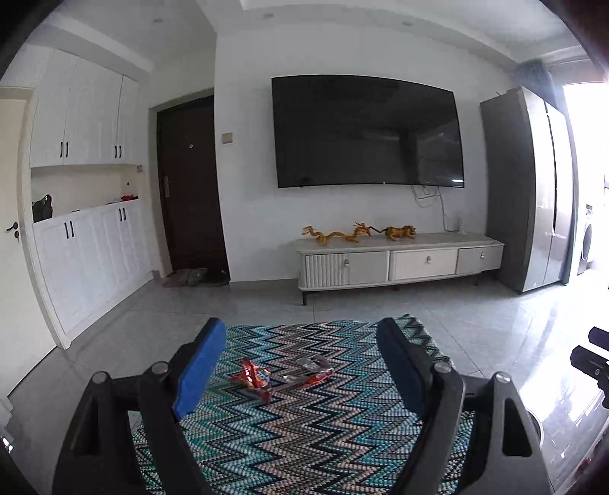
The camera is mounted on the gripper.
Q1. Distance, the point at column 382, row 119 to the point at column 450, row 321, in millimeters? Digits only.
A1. 1498

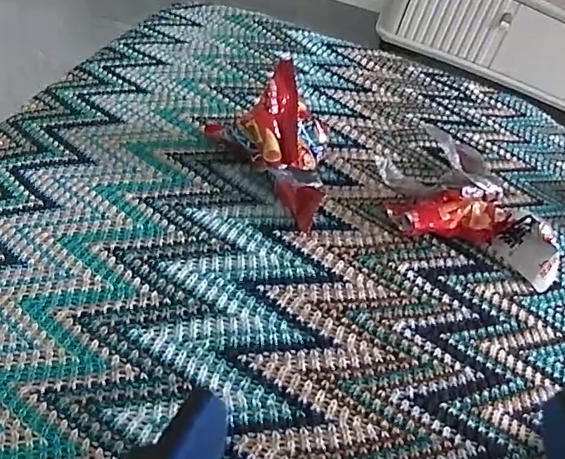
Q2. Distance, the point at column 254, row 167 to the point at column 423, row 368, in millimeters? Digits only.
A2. 161

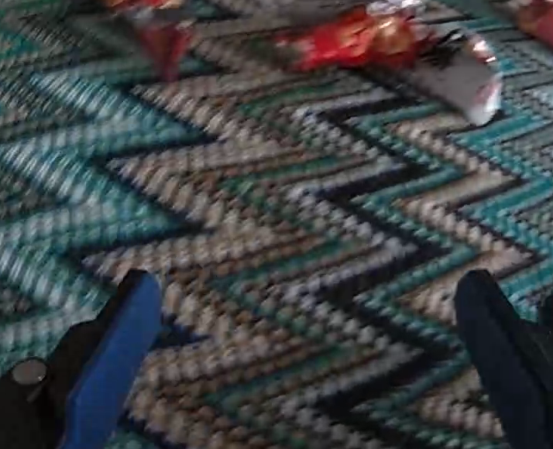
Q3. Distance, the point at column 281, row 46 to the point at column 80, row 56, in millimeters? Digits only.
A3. 99

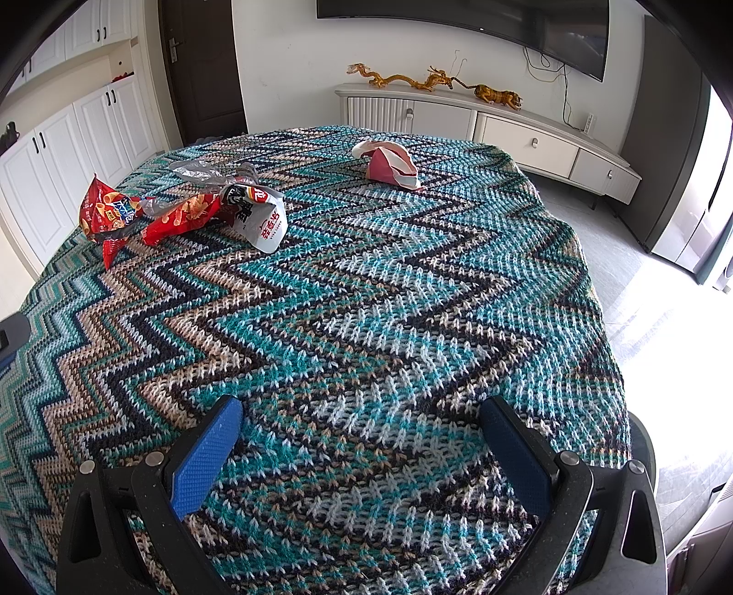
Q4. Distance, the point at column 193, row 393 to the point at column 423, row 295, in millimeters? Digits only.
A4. 120

